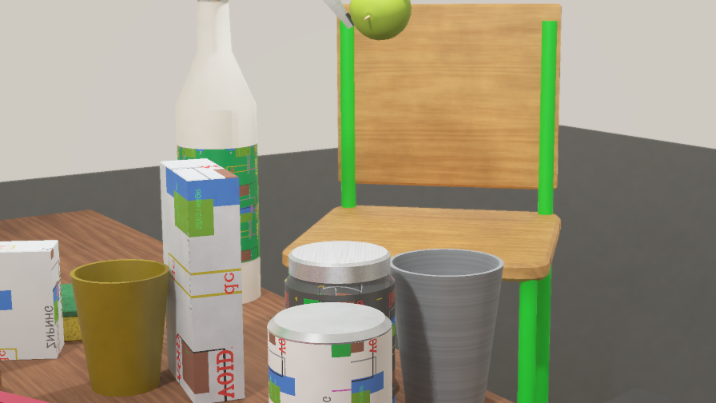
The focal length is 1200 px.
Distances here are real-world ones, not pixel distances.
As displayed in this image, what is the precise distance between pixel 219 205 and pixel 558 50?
144.8 cm

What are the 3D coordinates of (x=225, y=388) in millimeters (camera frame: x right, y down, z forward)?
(-97, 137, 884)

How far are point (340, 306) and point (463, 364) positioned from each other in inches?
5.89

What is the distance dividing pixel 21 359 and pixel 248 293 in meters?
0.24

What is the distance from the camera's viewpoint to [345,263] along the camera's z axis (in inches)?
30.60

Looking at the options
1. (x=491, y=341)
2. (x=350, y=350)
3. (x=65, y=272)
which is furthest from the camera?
(x=65, y=272)

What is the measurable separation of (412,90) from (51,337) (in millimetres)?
1377

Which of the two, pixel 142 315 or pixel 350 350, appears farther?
pixel 142 315

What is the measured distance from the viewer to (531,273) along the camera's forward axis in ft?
6.19

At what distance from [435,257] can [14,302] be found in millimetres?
346

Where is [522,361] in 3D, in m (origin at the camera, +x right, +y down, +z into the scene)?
(0.263, 0.256, 1.919)

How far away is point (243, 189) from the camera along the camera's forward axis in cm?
112.5

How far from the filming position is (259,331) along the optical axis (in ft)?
3.47

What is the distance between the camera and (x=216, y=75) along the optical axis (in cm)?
110.7

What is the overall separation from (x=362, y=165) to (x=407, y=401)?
57.48 inches

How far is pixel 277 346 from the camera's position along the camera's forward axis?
69.3cm

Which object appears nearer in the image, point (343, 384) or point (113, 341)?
point (343, 384)

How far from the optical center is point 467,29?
222.8 centimetres

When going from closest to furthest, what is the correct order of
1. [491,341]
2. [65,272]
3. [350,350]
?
[350,350] → [491,341] → [65,272]

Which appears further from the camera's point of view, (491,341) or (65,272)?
(65,272)

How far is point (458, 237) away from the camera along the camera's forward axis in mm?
2068

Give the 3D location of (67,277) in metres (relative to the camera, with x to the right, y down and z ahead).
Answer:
(-0.302, 0.078, 1.247)

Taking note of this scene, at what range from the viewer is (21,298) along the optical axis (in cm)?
97.3
